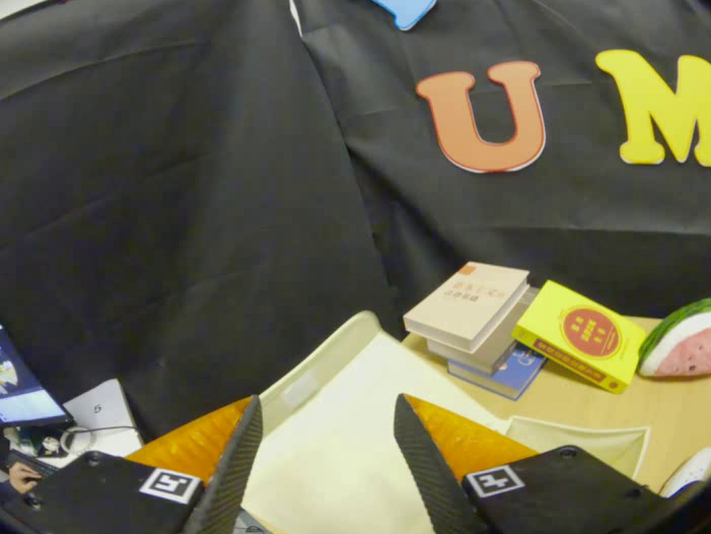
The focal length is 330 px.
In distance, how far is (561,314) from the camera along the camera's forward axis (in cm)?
53.7

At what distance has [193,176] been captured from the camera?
0.701 metres

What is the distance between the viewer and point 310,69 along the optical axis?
2.686ft

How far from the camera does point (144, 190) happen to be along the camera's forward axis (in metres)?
0.637

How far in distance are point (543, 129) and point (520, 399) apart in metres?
0.685

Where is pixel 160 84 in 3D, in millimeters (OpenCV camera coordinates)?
(-477, -519, 579)

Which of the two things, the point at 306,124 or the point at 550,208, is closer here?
the point at 550,208

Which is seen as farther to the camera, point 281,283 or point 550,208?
point 281,283

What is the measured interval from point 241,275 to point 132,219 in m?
0.336

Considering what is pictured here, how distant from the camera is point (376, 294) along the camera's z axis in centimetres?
109.9

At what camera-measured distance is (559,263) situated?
0.740 m

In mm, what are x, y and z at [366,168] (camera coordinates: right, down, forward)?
(38, -356, 990)

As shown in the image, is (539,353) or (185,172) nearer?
(539,353)

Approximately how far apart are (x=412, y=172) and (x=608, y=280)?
661 millimetres

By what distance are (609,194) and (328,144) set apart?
0.792 m

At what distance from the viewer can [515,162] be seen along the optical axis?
2.356 feet

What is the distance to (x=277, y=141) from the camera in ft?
2.654
